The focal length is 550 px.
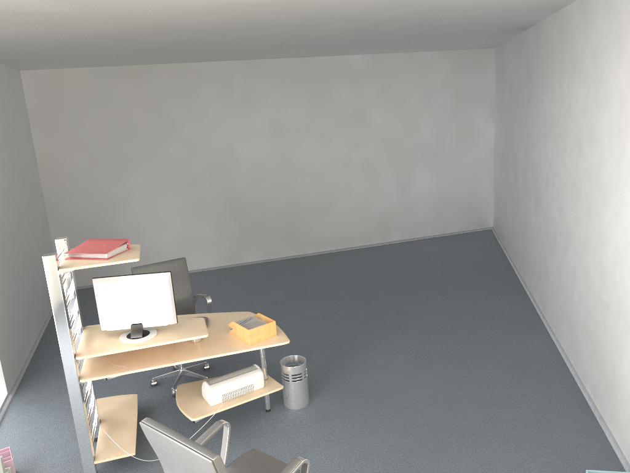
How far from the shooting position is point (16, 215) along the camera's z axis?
590 centimetres

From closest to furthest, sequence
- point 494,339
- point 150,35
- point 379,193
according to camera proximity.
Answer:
1. point 150,35
2. point 494,339
3. point 379,193

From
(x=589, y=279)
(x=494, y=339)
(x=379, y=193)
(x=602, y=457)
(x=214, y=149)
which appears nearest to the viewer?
(x=602, y=457)

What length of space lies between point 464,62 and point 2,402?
7727 mm

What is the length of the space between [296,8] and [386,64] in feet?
15.8

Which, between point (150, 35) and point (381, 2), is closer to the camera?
point (381, 2)

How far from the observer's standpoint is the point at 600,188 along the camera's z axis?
152 inches

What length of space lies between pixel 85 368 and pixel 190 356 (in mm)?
689

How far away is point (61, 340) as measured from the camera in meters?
3.40

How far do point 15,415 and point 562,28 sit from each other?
18.7 feet

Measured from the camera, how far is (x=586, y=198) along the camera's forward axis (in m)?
4.17

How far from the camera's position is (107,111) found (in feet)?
24.2

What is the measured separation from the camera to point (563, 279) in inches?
192

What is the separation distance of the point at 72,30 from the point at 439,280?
502cm

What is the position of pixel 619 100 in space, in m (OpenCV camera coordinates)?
(1.92, -0.86, 3.44)

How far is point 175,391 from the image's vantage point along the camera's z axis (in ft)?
15.2

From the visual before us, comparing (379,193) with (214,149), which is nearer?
(214,149)

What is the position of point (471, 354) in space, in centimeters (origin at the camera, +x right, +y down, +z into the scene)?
(144, 109, 503)

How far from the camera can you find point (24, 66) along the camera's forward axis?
6546 millimetres

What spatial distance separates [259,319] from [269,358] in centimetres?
127

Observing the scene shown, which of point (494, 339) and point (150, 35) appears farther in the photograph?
point (494, 339)

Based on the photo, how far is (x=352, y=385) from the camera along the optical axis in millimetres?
4637

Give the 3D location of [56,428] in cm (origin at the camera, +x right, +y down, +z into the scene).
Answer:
(-203, 151, 429)
